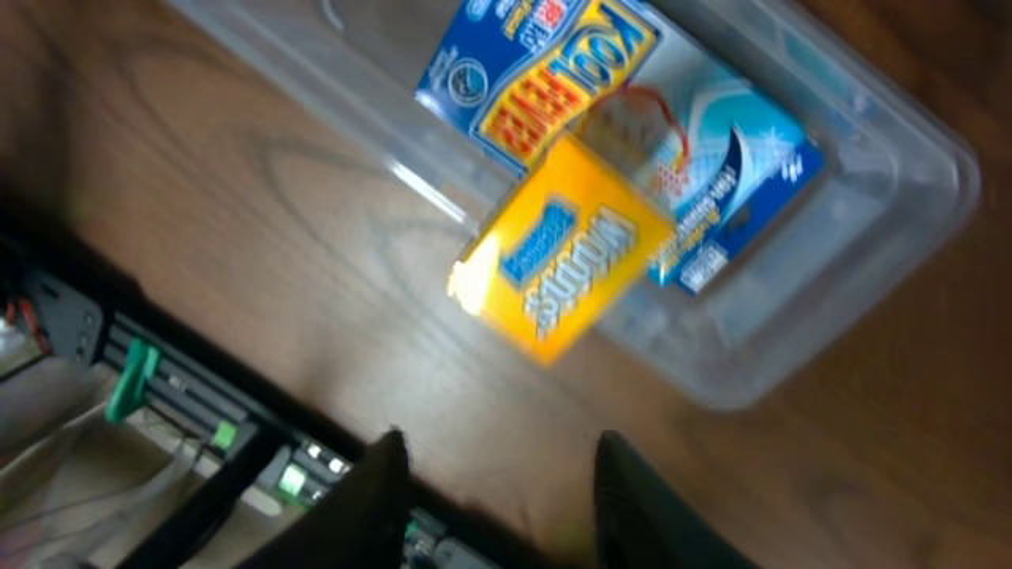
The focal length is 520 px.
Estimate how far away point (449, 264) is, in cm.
33.3
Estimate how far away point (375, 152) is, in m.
0.319
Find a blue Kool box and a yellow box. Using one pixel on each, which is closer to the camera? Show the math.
Blue Kool box: pixel (585, 65), depth ≈ 24.8 cm
Yellow box: pixel (566, 245), depth ≈ 13.7 cm
Compare the depths: 13.7 < 24.8
Closer to the camera: yellow box
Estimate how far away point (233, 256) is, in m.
0.367
